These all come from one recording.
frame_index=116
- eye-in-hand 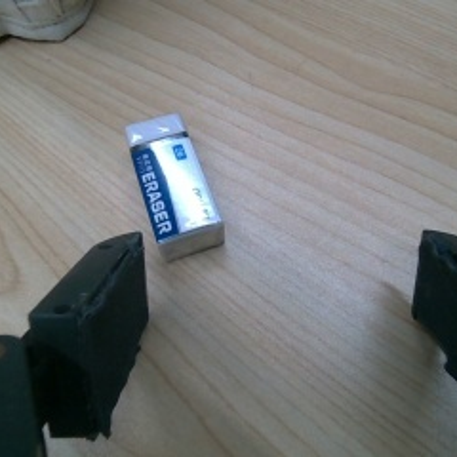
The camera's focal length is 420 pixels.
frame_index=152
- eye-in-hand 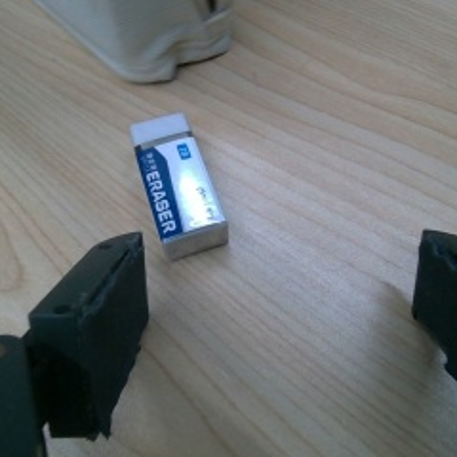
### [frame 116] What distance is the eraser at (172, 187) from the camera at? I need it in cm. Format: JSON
{"answer_cm": 10.8}

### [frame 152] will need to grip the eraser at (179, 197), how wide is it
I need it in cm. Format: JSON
{"answer_cm": 1.7}

